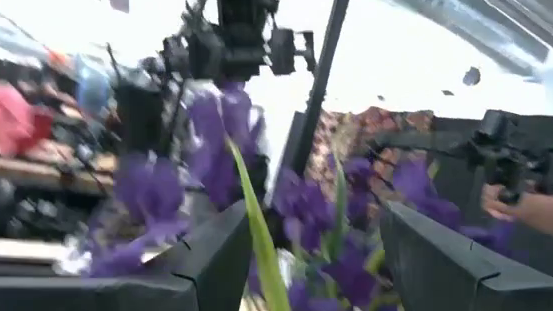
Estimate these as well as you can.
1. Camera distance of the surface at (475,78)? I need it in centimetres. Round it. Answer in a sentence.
Seen from the camera, the surface at (475,78) lies at a depth of 347 cm.
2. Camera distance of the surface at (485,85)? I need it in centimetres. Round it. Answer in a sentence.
Seen from the camera, the surface at (485,85) lies at a depth of 344 cm.
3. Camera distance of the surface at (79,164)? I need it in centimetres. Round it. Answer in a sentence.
Seen from the camera, the surface at (79,164) lies at a depth of 164 cm.
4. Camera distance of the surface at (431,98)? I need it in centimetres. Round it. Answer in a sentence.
Seen from the camera, the surface at (431,98) lies at a depth of 348 cm.
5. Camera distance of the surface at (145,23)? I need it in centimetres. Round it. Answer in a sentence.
Seen from the camera, the surface at (145,23) lies at a depth of 425 cm.
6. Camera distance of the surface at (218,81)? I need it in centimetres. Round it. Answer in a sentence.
Seen from the camera, the surface at (218,81) lies at a depth of 39 cm.
